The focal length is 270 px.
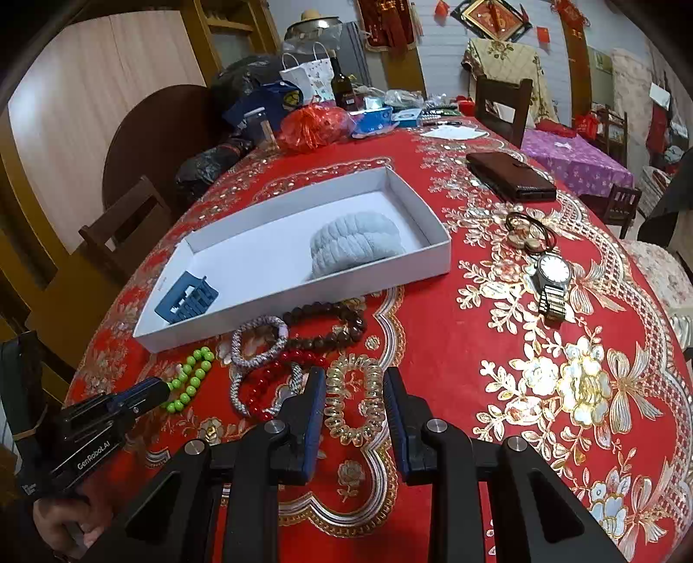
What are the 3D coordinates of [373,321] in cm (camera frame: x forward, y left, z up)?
(20.8, -1.9, -1.1)

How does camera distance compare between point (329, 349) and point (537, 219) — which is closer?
point (329, 349)

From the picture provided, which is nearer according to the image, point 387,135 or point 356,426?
point 356,426

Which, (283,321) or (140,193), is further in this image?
(140,193)

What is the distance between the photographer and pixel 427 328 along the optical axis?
7.51 inches

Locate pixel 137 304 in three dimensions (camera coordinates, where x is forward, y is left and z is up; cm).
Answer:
(34.0, 34.7, 0.5)

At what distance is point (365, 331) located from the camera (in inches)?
7.98

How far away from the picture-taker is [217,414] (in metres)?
0.181

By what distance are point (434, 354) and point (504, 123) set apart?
818 mm

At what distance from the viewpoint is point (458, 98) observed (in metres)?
1.901

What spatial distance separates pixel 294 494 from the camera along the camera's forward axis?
132 mm

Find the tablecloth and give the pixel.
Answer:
[585,381]

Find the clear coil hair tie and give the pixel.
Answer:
[353,401]

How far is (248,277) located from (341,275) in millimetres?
138

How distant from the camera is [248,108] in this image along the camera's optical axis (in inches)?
27.37

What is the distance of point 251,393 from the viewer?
0.179 m

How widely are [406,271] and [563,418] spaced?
0.164 meters

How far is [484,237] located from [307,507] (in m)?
0.277

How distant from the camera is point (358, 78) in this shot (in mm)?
1358
